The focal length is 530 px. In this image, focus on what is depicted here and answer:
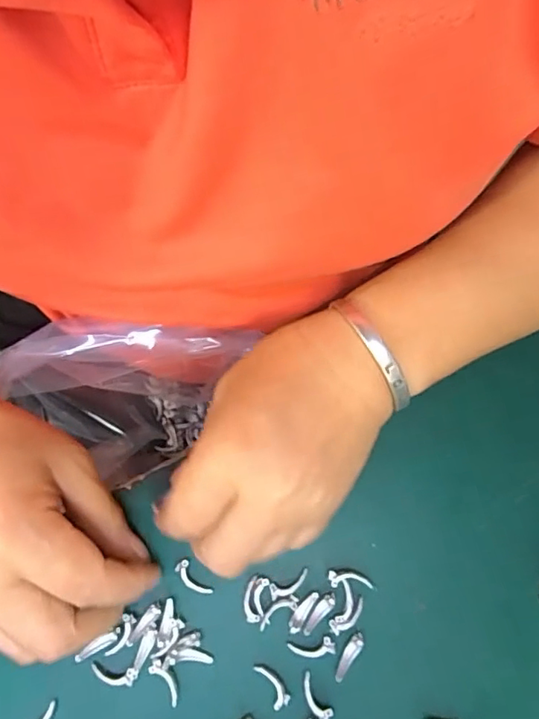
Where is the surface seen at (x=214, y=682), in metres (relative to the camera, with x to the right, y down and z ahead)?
(-0.025, 0.145, 0.240)

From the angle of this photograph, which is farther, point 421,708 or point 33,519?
point 421,708

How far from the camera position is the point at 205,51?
0.154m

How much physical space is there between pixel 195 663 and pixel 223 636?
0.017m

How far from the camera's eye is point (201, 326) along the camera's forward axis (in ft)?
0.916

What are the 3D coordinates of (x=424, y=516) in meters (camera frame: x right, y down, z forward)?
(0.075, 0.076, 0.259)

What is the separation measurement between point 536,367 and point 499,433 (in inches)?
1.76

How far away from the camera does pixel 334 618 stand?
245mm

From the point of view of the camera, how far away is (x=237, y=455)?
0.666 feet

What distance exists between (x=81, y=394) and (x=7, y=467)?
0.141 m

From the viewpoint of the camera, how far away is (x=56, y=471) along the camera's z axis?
22.8 cm

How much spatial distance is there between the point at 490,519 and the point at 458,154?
0.169 meters

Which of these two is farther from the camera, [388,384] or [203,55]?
[388,384]

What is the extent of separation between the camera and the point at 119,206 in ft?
0.653

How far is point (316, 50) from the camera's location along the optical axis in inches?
5.89

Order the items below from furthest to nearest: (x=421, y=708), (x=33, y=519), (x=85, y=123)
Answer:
(x=421, y=708) → (x=33, y=519) → (x=85, y=123)

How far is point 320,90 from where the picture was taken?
0.520 ft

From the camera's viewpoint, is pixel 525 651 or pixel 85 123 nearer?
pixel 85 123

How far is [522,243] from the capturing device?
222 mm

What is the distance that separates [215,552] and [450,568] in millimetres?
115

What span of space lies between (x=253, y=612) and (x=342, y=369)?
121mm

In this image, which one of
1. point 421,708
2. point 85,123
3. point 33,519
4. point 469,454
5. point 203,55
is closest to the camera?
point 203,55

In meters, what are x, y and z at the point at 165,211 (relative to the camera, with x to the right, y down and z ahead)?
(-0.039, -0.055, 0.200)
